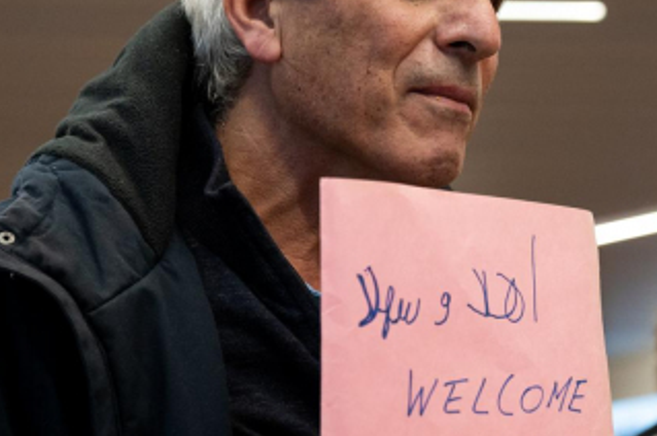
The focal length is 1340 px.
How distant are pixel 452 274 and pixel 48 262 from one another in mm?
283

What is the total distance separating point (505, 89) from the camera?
7.01m

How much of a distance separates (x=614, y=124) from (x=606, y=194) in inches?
58.3

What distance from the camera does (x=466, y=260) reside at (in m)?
0.97

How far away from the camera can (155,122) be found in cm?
115

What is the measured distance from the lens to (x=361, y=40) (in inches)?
45.5

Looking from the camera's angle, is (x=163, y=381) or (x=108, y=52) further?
(x=108, y=52)

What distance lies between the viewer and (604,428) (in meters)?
1.01

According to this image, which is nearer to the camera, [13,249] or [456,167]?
[13,249]

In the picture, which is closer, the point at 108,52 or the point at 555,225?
the point at 555,225

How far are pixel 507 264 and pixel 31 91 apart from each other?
22.1ft

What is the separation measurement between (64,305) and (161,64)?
0.35 m

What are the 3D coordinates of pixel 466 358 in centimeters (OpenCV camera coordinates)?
(10, 10, 95)

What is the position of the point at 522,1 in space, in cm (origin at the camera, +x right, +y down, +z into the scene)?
(86, -97, 594)

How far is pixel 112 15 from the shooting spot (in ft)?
21.1

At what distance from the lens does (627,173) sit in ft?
27.9

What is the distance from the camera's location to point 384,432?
90cm

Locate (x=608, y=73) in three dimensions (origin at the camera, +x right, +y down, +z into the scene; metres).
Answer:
(1.43, -0.74, 6.74)

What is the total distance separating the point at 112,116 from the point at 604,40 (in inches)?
215

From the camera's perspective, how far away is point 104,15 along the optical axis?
644cm

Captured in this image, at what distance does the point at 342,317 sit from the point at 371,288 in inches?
1.2

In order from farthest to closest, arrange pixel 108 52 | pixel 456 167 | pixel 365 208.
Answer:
pixel 108 52 > pixel 456 167 > pixel 365 208

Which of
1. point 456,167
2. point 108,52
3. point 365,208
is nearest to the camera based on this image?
point 365,208
